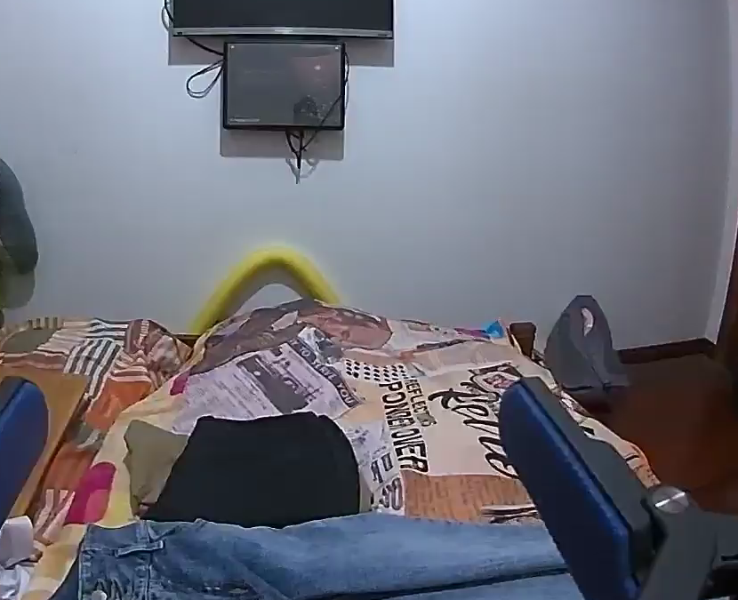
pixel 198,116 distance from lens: 1.68 meters
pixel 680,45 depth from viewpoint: 1.92 meters
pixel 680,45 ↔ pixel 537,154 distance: 0.92 meters
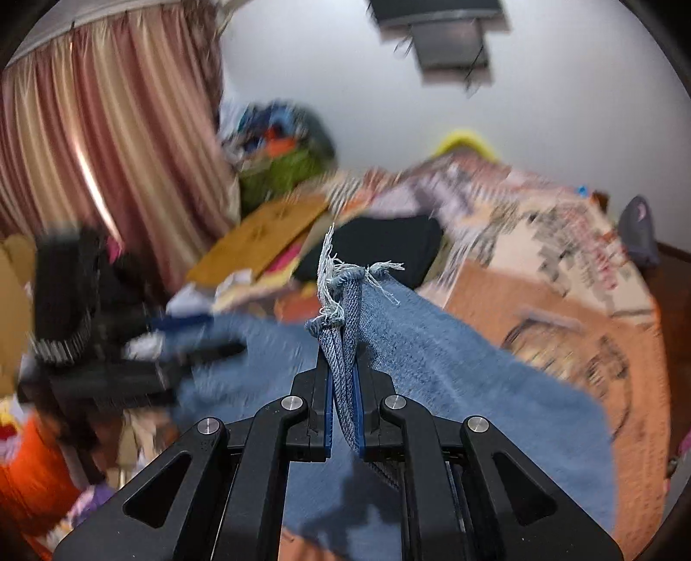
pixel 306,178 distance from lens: 1.71 meters
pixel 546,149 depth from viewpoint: 1.00 meters
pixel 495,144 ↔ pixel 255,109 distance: 1.65 meters
